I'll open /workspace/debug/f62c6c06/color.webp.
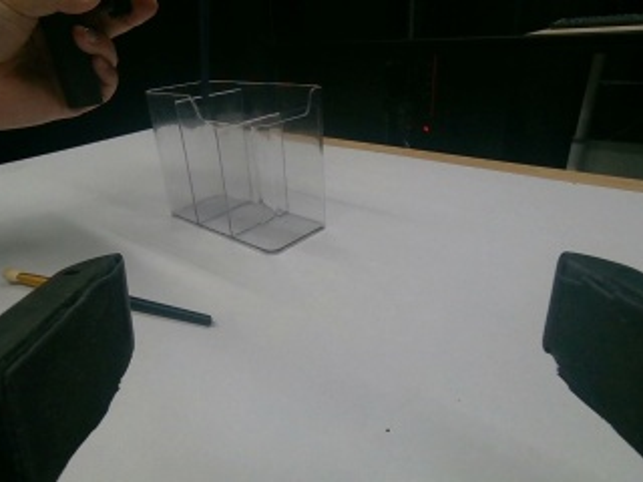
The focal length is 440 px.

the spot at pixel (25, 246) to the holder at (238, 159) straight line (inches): 7
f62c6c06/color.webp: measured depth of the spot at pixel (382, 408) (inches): 7
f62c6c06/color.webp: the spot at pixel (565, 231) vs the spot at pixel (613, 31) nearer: spot at pixel (565, 231)
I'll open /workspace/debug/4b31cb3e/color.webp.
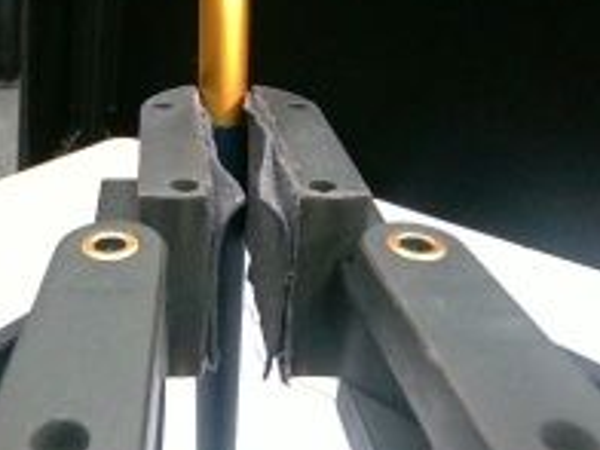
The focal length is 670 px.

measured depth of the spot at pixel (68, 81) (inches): 54
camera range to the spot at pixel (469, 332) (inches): 3
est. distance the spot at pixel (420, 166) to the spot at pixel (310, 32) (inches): 11
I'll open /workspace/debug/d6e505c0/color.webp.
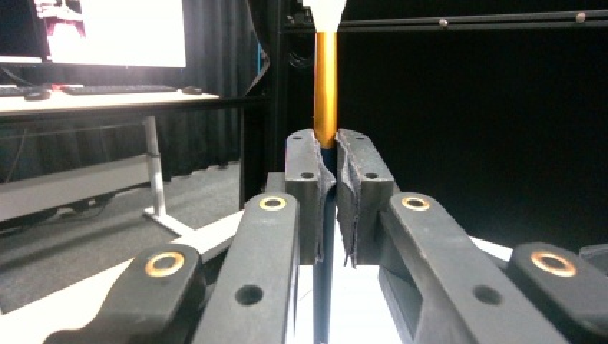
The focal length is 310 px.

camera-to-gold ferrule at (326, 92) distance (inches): 4
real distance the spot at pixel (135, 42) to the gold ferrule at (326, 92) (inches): 67
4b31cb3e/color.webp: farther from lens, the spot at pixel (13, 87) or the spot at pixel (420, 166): spot at pixel (13, 87)
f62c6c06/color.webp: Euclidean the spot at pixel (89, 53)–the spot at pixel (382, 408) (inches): 11
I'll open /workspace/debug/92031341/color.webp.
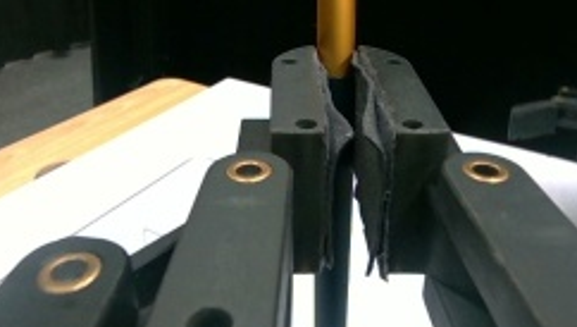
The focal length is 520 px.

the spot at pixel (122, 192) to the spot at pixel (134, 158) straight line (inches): 2
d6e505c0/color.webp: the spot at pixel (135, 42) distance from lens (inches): 58
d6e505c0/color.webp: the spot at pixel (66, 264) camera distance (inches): 55
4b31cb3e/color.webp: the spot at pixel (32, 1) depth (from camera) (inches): 50
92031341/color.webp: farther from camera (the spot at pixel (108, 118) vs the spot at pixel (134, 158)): spot at pixel (108, 118)
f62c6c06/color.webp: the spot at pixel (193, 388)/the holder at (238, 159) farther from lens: holder at (238, 159)
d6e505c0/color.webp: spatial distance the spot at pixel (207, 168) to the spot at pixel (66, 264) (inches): 53
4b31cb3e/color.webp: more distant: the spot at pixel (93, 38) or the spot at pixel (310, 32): spot at pixel (93, 38)
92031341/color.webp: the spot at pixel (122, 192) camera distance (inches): 17
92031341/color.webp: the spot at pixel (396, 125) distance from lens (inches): 3
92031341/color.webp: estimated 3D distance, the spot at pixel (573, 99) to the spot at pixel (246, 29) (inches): 41
